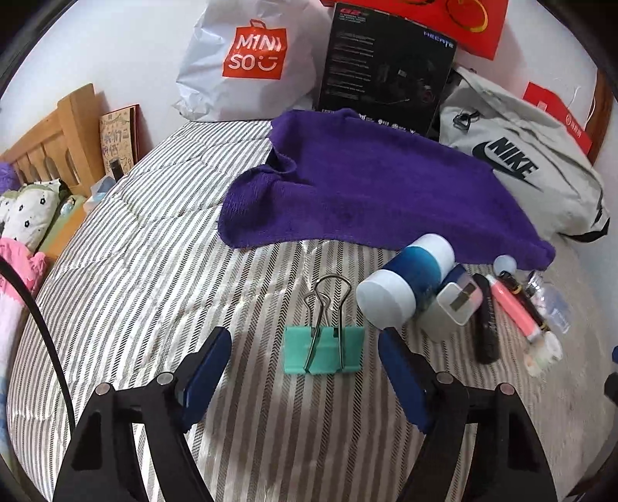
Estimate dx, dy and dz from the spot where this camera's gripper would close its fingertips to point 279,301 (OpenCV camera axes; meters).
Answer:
(-0.016, -0.014, 0.016)

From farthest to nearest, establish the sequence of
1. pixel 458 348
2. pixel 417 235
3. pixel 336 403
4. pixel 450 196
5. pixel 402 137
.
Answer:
1. pixel 402 137
2. pixel 450 196
3. pixel 417 235
4. pixel 458 348
5. pixel 336 403

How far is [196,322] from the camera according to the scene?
130 millimetres

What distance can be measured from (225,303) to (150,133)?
657 millimetres

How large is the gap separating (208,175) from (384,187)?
0.187 meters

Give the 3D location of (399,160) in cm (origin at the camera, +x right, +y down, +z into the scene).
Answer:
(13.0, -14.9, 28.5)

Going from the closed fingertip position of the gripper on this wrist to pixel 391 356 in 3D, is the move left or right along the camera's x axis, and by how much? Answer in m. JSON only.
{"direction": "right", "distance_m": 0.038}

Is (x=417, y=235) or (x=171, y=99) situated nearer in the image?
(x=417, y=235)

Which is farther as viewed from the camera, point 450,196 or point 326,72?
point 326,72

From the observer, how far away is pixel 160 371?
108 mm

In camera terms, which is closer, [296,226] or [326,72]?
[296,226]

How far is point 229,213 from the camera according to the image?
0.146m

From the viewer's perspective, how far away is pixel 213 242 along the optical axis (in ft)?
0.553

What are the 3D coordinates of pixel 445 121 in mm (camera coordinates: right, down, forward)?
(258, -270, 320)

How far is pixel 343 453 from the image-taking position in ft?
0.306

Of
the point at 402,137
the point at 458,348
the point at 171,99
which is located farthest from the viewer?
the point at 171,99

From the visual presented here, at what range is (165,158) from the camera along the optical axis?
245mm

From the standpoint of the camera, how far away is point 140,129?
465 millimetres

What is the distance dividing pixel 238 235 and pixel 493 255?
0.230 m

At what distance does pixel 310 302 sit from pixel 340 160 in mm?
187

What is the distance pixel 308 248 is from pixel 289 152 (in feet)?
0.379

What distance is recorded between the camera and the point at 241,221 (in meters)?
0.152

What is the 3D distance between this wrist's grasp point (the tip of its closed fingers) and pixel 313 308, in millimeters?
19

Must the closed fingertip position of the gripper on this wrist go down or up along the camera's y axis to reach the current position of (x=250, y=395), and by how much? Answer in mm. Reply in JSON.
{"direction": "down", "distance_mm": 32}

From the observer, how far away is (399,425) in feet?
0.339

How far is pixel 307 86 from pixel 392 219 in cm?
30.8

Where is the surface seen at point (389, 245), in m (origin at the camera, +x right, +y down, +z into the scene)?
(0.067, -0.018, 0.180)
